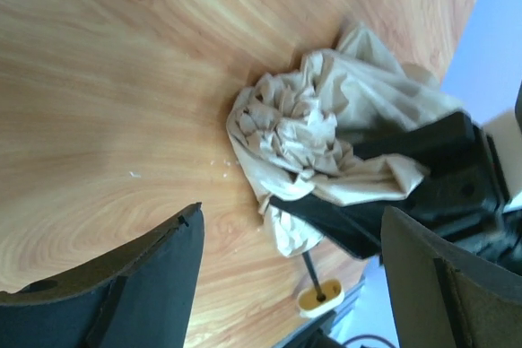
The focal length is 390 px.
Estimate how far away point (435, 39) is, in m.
0.567
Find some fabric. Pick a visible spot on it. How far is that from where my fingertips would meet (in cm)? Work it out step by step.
Where the fingertips would meet: at (292, 213), depth ≈ 14.9 cm
Fabric: at (356, 98), depth ≈ 25.1 cm
Forward = object depth − fingertip depth = 25.1 − 14.9 = 10.2 cm
Right of the fingertips ≈ 4.1 cm
Down from the fingertips ≈ -6.2 cm
Distance = √(forward² + right² + down²) = √(10.2² + 4.1² + (-6.2)²) = 12.6 cm
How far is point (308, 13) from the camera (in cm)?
24.3
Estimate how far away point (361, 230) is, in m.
0.239
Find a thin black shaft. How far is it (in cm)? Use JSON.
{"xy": [321, 297], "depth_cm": 42.6}
